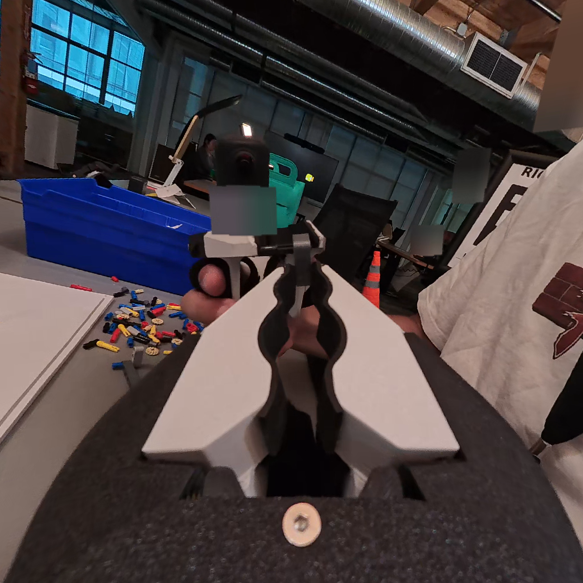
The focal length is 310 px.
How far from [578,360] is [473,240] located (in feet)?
1.800

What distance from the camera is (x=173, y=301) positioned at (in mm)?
483

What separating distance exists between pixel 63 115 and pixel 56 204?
529.8cm

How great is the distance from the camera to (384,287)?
15.187 ft

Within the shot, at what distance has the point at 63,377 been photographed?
10.87 inches

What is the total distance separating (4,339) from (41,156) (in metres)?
5.365

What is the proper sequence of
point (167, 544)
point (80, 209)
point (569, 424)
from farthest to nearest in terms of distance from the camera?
1. point (80, 209)
2. point (569, 424)
3. point (167, 544)

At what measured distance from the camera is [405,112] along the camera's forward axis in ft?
16.263

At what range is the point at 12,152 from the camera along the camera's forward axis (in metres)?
3.591

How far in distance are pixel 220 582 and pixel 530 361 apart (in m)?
0.336

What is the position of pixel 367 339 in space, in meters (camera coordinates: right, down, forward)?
(0.023, 0.015, 0.092)

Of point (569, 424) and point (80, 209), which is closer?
point (569, 424)

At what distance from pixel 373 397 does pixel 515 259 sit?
36.1cm

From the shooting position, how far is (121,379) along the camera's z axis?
0.295 m

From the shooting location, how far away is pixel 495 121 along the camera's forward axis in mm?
4574

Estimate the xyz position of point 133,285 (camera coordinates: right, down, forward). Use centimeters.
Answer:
(-23.7, -0.6, 49.1)

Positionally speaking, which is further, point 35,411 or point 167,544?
point 35,411

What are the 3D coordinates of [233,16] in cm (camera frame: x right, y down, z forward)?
(-78.8, -383.0, 467.4)

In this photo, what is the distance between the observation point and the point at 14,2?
327.2 centimetres

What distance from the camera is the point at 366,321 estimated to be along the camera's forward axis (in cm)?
9.9

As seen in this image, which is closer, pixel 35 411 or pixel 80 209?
pixel 35 411

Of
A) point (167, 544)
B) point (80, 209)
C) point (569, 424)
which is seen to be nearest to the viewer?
point (167, 544)

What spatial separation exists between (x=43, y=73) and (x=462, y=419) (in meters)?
7.316
